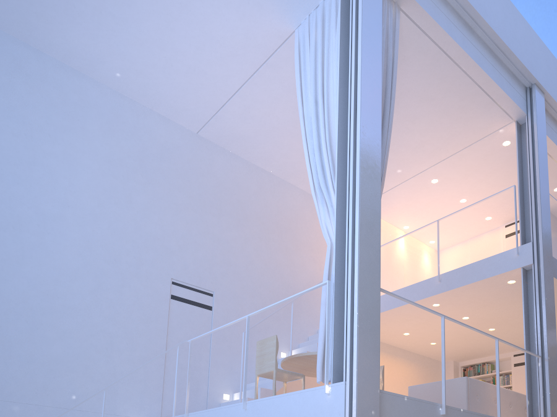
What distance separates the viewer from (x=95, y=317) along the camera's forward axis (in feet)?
11.2

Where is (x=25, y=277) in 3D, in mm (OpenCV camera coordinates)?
(-1571, 407, 3274)

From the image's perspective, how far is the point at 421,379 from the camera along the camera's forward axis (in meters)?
5.59

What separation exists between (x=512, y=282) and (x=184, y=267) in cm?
251

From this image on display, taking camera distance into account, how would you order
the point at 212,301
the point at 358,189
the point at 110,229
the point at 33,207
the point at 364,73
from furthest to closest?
the point at 212,301, the point at 110,229, the point at 33,207, the point at 364,73, the point at 358,189

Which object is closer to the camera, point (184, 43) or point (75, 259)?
point (75, 259)

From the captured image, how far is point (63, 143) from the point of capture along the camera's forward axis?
385 centimetres

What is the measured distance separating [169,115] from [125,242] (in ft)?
3.73

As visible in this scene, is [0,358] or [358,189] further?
[0,358]

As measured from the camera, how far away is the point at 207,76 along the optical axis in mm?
4149

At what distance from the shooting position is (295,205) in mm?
5088

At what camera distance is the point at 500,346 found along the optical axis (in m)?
5.33

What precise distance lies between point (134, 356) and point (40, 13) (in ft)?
7.01

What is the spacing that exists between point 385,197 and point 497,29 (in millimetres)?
1630

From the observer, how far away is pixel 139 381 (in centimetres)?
341

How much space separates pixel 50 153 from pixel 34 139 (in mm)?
112

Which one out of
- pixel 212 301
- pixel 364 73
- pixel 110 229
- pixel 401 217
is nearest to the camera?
pixel 364 73

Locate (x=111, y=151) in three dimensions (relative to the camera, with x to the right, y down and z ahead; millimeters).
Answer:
(-1184, -363, 4057)

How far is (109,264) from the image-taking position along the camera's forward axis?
3.66 metres

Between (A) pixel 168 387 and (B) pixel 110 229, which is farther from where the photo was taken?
(B) pixel 110 229

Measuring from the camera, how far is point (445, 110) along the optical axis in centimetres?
430

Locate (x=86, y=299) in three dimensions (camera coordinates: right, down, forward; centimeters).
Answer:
(-128, 58, 345)

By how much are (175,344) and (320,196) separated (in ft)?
5.26
